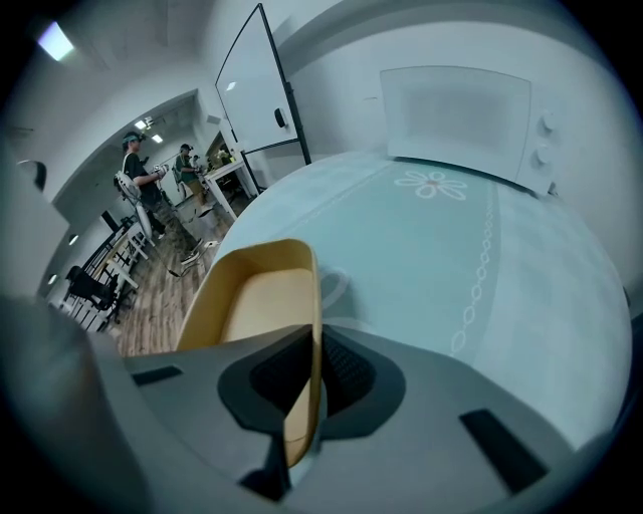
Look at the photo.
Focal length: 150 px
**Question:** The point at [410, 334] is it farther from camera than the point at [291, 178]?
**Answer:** nope

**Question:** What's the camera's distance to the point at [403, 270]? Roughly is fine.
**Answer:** 0.14 m

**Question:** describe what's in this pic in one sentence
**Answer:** A wrist or gripper camera view of a yellow tray between the jaws at a table with a pale green and white cloth and a white microwave-like box on it, with a whiteboard and people standing in the room behind.

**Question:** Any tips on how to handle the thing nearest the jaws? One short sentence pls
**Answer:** Grip it by the rim and keep it level as you lift so it doesn't tip.

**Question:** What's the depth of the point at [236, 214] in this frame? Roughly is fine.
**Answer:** 2.28 m

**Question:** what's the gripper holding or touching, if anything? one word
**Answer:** Tray

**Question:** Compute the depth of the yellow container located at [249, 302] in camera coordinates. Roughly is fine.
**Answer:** 0.15 m

